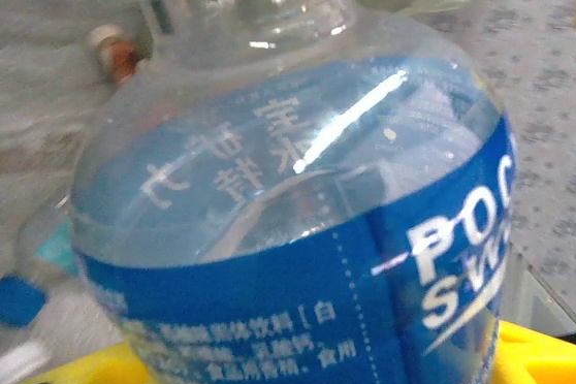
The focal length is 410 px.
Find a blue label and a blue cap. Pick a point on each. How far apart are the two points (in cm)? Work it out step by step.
Blue label: at (354, 328), depth ≈ 4.4 cm
Blue cap: at (22, 298), depth ≈ 24.8 cm
Difference across the image ≈ 20.3 cm
Depth difference = 24.8 − 4.4 = 20.4 cm
Straight-line distance = √(difference across the image² + depth difference²) = √(20.3² + 20.4²) = 28.8 cm
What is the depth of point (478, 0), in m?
0.591
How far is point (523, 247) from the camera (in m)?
0.752
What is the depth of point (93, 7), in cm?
44.5
